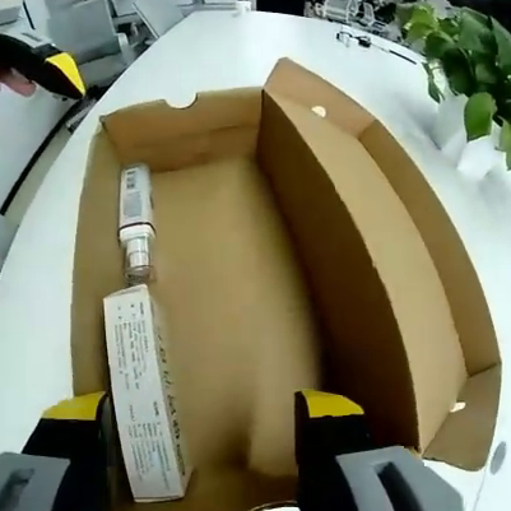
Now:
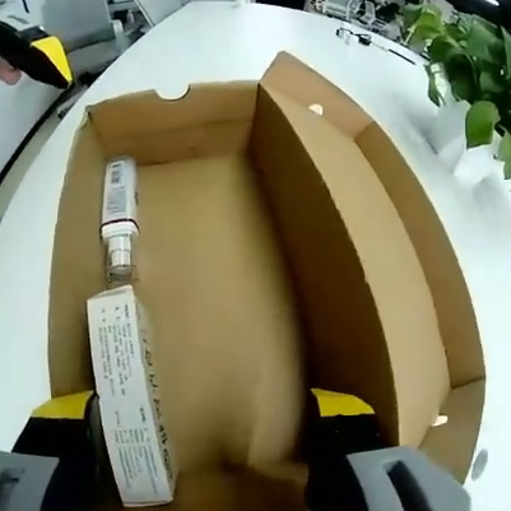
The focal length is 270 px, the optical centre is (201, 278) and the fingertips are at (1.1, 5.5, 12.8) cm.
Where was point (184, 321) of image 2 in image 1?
[199, 318]
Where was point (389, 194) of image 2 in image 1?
[395, 189]
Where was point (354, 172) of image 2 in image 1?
[360, 170]
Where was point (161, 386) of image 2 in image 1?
[174, 383]
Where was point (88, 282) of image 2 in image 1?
[108, 282]
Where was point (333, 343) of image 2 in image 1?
[346, 331]
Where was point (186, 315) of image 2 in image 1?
[202, 312]
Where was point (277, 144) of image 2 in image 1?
[283, 147]
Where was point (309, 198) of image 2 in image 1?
[317, 197]
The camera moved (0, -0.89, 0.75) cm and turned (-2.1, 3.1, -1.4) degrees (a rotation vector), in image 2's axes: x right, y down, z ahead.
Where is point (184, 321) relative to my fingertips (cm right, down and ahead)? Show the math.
Same point in image 1: (199, 318)
Lens distortion: small
Corrected for the turn = (199, 318) rotated by (2.1, -3.1, 1.4) degrees = (184, 308)
Parallax in y = 308 - 321 = -13 px
Pixels from centre = 308 - 278 = 30 px
Depth = (focal length · move down - pixels from centre · move ahead) / parallax = (270 · (-0.89) - 30 · 0.75) / (-13) = (-240.3 - 22.5) / (-13) = -262.8 / (-13) = 20.2 cm
Right of the camera = (x - centre x) · depth / focal length = (184 - 201) · 20.2 / 270 = -1.3 cm
Down from the camera = (y - centre y) · depth / focal length = (321 - 278) · 20.2 / 270 = 3.2 cm
From the fingertips = (right, down, depth) - fingertips = (-1.3, 3.2, 20.2) - (1.1, 5.5, 12.8) = (-2.4, -2.3, 7.4) cm
Is that point where the fingertips would close? no
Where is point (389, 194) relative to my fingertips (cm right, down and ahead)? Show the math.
Same point in image 1: (395, 189)
Lens distortion: too large to triangulate
Estimated depth ≈ 21.5 cm
Right of the camera ≈ 19.1 cm
Down from the camera ≈ -8.5 cm
From the fingertips = (right, down, depth) - fingertips = (19.1, -8.5, 21.5) - (1.1, 5.5, 12.8) = (18.0, -14.0, 8.7) cm
Is that point where the fingertips would close? no
